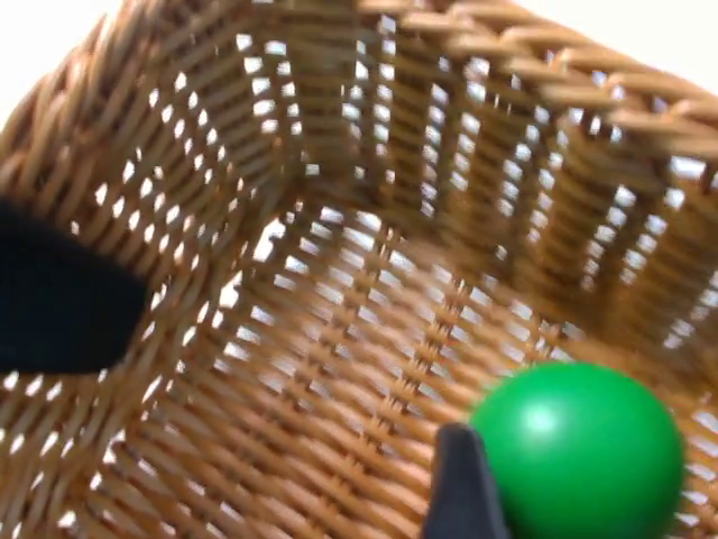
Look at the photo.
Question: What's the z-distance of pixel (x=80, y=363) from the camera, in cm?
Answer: 14.3 cm

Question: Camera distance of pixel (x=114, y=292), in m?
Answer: 0.147 m

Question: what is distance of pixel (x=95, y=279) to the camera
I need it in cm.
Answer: 14.2 cm

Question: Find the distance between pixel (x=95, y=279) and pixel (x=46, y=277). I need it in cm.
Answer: 1.1 cm

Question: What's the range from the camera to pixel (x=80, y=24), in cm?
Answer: 32.0 cm

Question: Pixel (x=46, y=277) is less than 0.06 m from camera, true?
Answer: Nope

